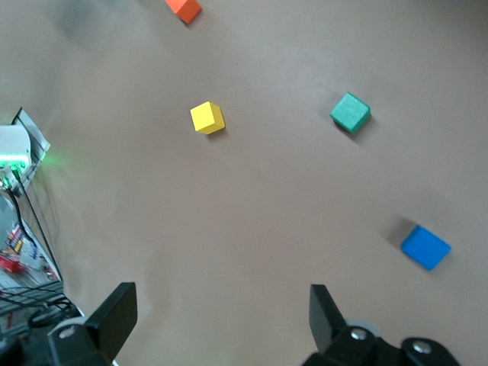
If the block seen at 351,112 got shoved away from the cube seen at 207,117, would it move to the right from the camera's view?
Yes.
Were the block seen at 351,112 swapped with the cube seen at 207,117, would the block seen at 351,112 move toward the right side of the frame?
No.
